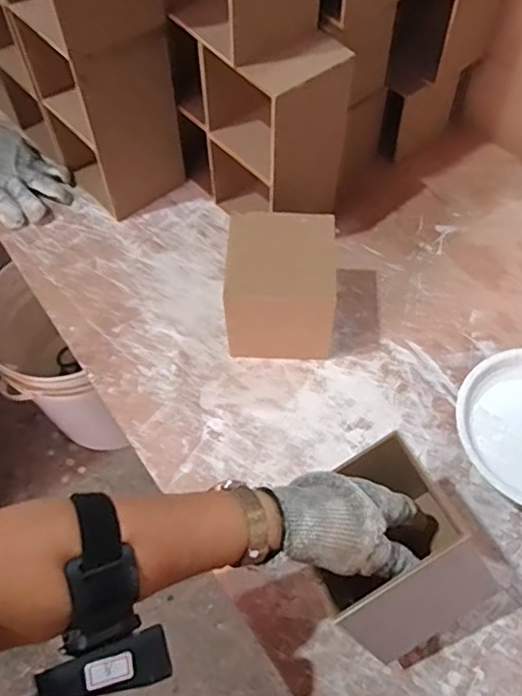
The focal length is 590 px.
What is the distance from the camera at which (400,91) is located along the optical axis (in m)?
0.73

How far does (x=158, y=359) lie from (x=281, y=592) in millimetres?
277

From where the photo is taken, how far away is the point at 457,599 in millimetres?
450

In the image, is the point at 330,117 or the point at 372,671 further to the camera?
the point at 330,117

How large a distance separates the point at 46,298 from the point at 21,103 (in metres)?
0.31

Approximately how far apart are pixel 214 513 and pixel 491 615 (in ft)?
1.01

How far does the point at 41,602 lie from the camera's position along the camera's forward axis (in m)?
0.31

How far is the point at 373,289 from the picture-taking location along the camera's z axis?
2.313 ft

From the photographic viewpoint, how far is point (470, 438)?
0.55 m

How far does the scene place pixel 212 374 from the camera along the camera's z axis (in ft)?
2.13

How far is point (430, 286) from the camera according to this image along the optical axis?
0.71 metres

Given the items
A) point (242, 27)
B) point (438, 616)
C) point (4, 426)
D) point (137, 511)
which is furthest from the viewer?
point (4, 426)

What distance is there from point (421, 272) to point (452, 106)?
0.27m

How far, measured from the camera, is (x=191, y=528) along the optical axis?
1.192ft

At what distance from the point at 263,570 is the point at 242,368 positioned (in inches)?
8.55

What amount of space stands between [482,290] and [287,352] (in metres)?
0.26

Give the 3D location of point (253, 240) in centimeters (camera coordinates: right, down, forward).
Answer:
(-0.5, -10.4, 58.4)

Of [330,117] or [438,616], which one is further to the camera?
[330,117]

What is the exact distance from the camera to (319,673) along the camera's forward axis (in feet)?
1.61

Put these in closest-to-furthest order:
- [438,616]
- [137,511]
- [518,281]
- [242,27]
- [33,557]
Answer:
[33,557] → [137,511] → [438,616] → [242,27] → [518,281]

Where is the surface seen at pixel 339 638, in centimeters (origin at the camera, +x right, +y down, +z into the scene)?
(7.0, 25.4, 50.7)

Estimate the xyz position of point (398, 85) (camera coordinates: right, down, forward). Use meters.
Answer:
(0.170, -0.321, 0.725)

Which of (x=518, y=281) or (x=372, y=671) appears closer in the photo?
(x=372, y=671)
